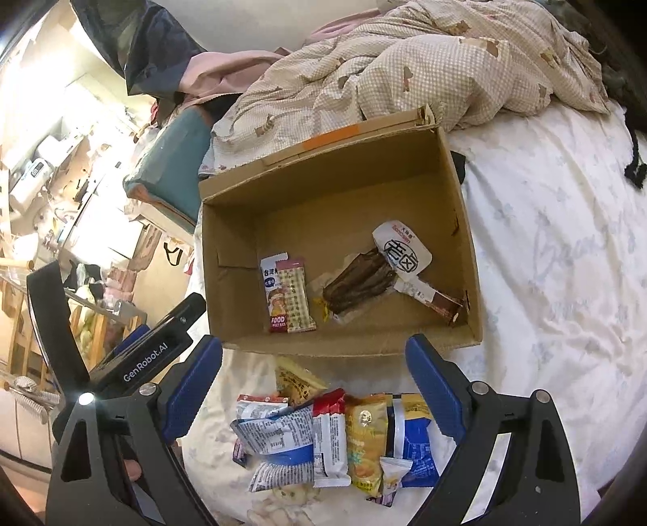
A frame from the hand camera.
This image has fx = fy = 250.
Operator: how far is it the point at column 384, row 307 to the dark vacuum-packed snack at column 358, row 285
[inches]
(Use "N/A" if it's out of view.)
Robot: 1.6in
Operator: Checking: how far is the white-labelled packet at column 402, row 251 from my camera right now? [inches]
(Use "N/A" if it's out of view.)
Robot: 10.6in
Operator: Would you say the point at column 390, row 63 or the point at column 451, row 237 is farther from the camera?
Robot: the point at column 390, row 63
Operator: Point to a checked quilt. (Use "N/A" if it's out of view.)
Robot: column 425, row 69
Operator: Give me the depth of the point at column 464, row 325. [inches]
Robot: 8.1in
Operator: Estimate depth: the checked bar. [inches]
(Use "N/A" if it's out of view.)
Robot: 12.6in
